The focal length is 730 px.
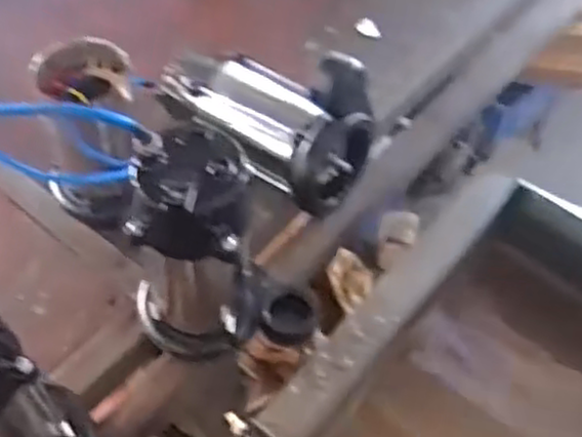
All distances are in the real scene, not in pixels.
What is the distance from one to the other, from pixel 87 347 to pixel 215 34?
47.4cm

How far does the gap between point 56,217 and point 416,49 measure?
49.0cm

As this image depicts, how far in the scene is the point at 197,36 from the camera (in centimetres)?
97.4

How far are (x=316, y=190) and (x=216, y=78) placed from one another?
182 mm

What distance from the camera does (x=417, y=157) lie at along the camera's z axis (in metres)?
0.849

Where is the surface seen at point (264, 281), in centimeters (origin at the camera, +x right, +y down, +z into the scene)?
(-2.6, 6.3, 72.9)

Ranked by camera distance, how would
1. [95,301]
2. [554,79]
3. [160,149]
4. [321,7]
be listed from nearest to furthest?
[160,149] < [95,301] < [321,7] < [554,79]

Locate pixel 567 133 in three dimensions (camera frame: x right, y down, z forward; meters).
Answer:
(0.783, -0.238, 2.129)

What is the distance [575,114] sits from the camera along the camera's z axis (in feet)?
6.922

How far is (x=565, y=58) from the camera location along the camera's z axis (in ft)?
5.383

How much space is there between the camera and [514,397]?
2.605ft

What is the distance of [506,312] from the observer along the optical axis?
97.8cm

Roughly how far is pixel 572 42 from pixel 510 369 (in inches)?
40.86

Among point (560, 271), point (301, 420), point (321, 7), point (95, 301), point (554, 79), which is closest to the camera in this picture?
point (301, 420)

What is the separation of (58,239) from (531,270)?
563mm

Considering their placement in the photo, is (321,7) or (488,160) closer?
(321,7)

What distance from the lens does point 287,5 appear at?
1.016 meters

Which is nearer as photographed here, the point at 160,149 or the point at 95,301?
the point at 160,149

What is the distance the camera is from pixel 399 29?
38.26 inches

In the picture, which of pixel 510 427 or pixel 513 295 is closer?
pixel 510 427

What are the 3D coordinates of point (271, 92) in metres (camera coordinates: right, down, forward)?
(-0.022, -0.136, 0.805)

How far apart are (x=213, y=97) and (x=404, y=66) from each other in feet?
0.858

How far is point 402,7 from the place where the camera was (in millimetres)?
993
